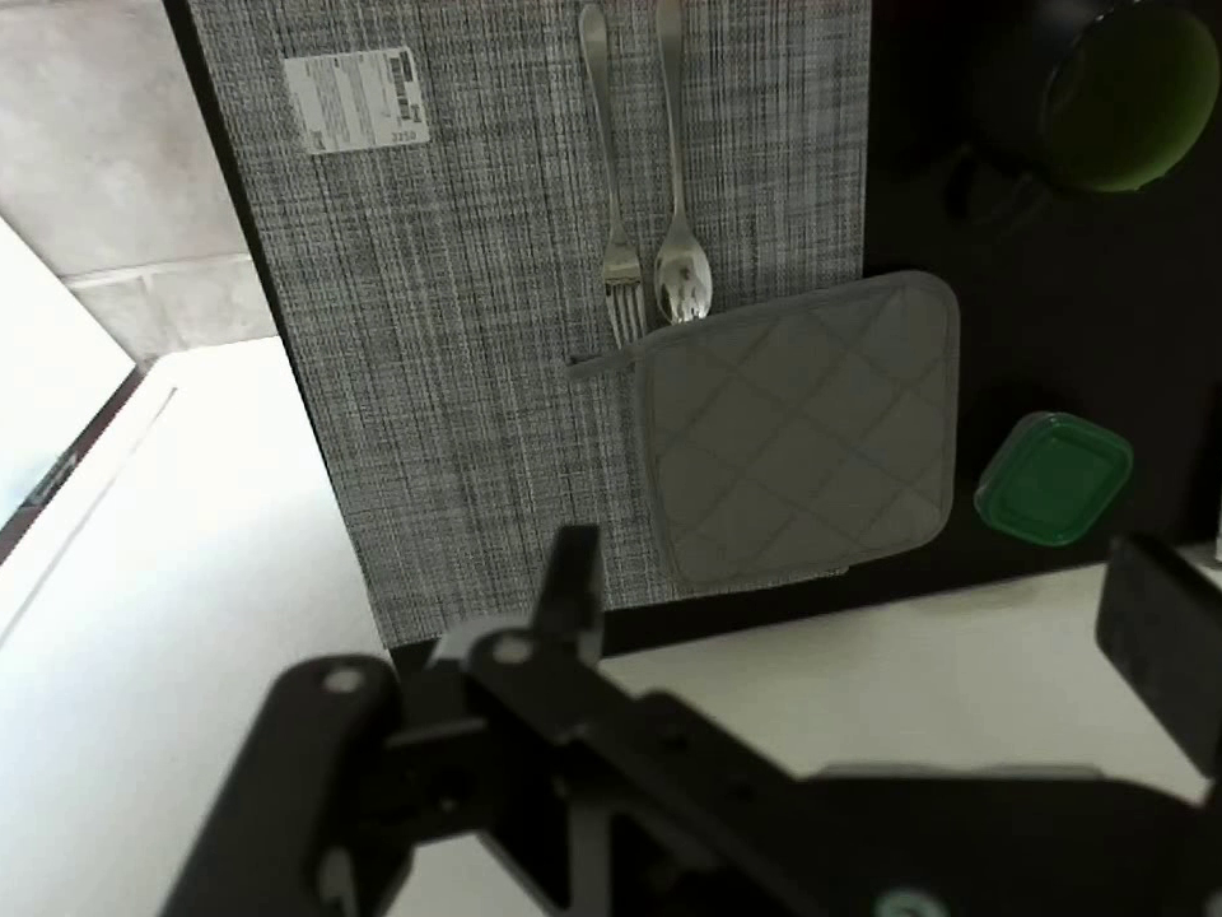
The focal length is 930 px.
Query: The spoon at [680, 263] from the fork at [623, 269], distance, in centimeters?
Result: That's roughly 3.3 centimeters.
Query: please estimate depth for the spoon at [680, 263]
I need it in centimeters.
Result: About 52.7 centimeters from the camera.
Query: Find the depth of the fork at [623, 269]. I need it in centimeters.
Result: It's 52.5 centimeters away.
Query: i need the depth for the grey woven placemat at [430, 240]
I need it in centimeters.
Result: Its depth is about 50.3 centimeters.
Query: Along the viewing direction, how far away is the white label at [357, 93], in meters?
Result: The depth is 0.461 meters.
